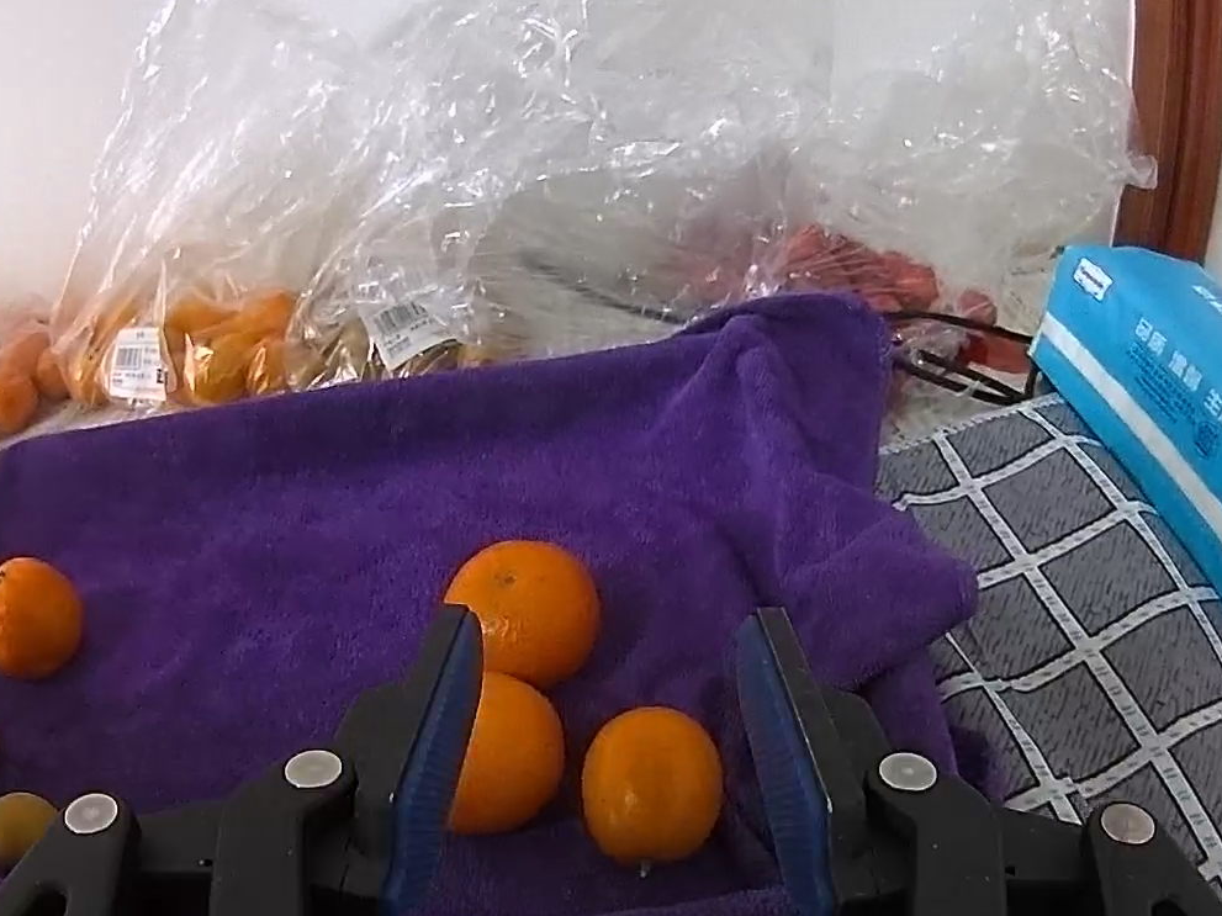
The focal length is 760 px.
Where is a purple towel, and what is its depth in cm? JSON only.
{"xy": [263, 560], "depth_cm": 24.6}
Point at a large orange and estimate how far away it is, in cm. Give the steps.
Position in the image: (530, 593)
Edge pixels: (492, 545), (569, 674)
Size in pixels = √((569 − 492)² + (674 − 545)²) = 150 px
Real size ≈ 3.9 cm
Distance = focal length × real size ÷ size in pixels = 760 × 3.9 ÷ 150 = 19.8 cm
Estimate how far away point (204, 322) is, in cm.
33.5
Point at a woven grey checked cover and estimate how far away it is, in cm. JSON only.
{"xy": [1120, 671], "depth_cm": 17.0}
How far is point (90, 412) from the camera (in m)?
0.363
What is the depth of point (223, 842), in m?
0.061
